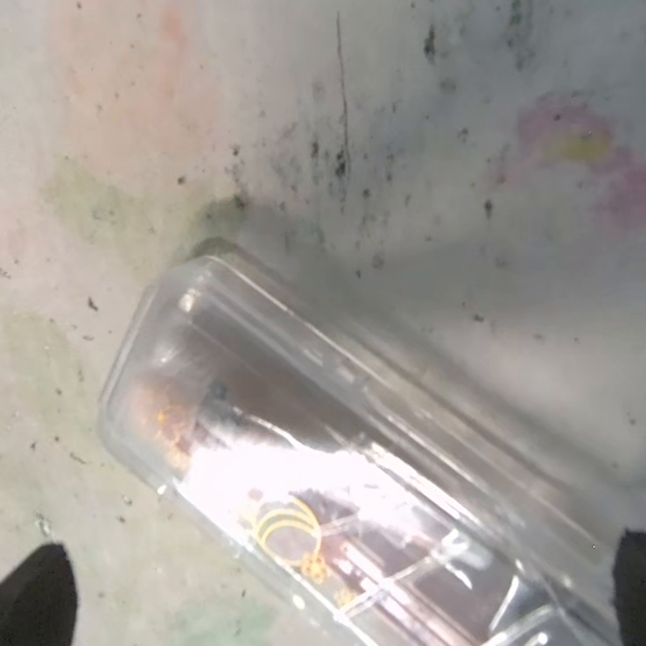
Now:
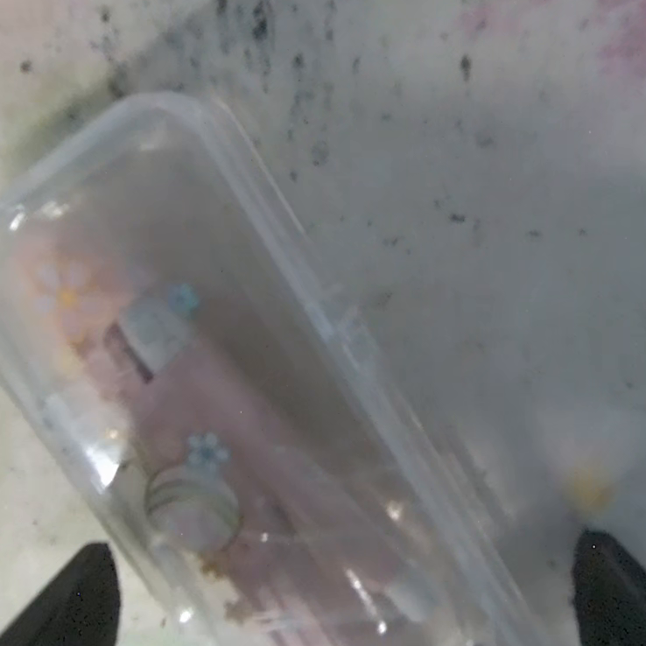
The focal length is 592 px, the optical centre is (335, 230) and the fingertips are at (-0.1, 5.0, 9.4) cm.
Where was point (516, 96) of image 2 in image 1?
[527, 233]
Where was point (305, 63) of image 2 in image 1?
[371, 195]
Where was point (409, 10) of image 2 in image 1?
[447, 165]
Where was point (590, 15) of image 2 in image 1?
[584, 179]
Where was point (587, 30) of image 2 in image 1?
[582, 189]
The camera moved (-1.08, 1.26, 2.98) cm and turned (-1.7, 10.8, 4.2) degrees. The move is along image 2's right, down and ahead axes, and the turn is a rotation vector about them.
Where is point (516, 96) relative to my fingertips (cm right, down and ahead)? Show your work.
In image 1: (527, 233)
Lens distortion: small
Without the rotation = (527, 233) rotated by (1.7, -10.8, -4.2) degrees = (409, 206)
Shift in y = 206 - 96 = 110 px
Pixels from centre = 206 - 230 = -24 px
Depth = (focal length * move down - pixels from centre * move ahead) / shift = (592 * 1.26 - (-24) * 2.98) / 110 = (745.92 - (-71.52)) / 110 = 817.44 / 110 = 7.4 cm
Right of the camera = (x - centre x) * depth / focal length = (516 - 335) * 7.4 / 592 = 2.3 cm
Down from the camera = (y - centre y) * depth / focal length = (96 - 230) * 7.4 / 592 = -1.7 cm
From the fingertips = (right, down, depth) - fingertips = (2.3, -1.7, 7.4) - (-0.1, 5.0, 9.4) = (2.4, -6.7, -2.0) cm
If I closed now, would that point be between the fingertips? no
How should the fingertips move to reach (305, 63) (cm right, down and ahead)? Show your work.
In image 1: (371, 195)
Lens distortion: small
Without the rotation = (371, 195) rotated by (1.7, -10.8, -4.2) degrees = (256, 179)
Shift in y = 179 - 63 = 116 px
Pixels from centre = 179 - 230 = -51 px
Depth = (focal length * move down - pixels from centre * move ahead) / shift = (592 * 1.26 - (-51) * 2.98) / 116 = (745.92 - (-151.98)) / 116 = 897.9 / 116 = 7.7 cm
Right of the camera ~ -0.4 cm
Down from the camera ~ -2.0 cm
From the fingertips = (right, down, depth) - fingertips = (-0.4, -2.0, 7.7) - (-0.1, 5.0, 9.4) = (-0.3, -7.0, -1.7) cm
If I closed now, would that point be between the fingertips? no
